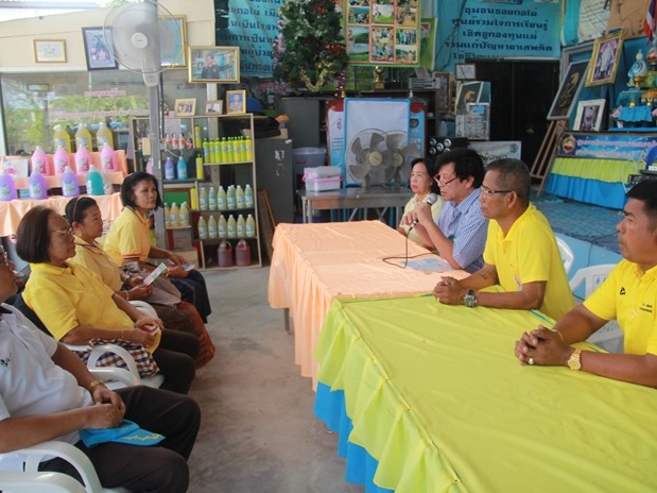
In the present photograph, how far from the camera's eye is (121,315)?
243 centimetres

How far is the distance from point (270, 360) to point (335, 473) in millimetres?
1198

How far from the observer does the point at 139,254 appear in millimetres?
3315

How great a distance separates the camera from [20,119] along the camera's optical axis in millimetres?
5435

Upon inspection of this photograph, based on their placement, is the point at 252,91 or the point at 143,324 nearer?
the point at 143,324

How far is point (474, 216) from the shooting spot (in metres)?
2.60

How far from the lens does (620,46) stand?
609cm

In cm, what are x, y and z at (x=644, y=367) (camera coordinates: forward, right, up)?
(134, 76, -29)

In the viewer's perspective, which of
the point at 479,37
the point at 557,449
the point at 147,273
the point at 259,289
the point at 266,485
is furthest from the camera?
the point at 479,37

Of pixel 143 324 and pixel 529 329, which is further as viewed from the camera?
pixel 143 324

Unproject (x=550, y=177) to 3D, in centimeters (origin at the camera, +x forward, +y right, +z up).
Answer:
(705, 279, 86)

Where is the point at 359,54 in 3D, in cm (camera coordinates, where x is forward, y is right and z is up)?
(654, 36, 224)

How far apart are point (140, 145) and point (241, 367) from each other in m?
3.08

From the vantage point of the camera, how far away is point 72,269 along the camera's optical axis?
2.23 meters

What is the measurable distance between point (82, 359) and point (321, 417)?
3.18 ft

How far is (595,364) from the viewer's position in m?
1.40

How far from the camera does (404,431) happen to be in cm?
120

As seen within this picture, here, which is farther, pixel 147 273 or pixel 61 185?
pixel 61 185

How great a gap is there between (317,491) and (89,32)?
4891 mm

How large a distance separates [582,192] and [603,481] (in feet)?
19.7

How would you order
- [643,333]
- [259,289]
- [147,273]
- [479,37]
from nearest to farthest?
[643,333]
[147,273]
[259,289]
[479,37]

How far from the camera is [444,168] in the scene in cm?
285

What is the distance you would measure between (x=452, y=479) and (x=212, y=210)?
475 centimetres
